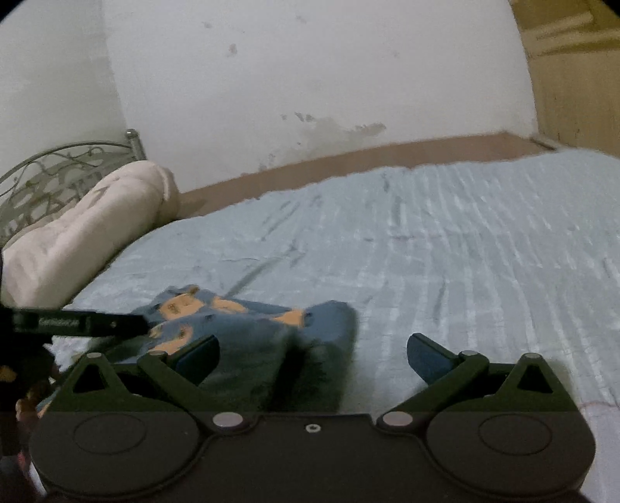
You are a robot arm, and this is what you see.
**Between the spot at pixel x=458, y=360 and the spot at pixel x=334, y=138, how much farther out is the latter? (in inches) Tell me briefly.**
It's 45.2 inches deeper.

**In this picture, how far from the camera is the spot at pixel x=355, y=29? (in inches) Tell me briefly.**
Depth: 36.4 inches.

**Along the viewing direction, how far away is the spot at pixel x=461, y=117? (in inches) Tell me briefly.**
It's about 39.4 inches away.

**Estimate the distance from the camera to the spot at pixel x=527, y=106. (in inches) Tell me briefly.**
Roughly 33.5 inches.

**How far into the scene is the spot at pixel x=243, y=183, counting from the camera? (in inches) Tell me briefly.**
The camera is 48.4 inches from the spot at pixel x=243, y=183.

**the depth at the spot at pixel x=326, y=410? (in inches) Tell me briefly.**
Around 5.2 inches.

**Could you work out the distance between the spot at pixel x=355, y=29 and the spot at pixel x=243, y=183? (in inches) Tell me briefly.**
About 34.1 inches apart.

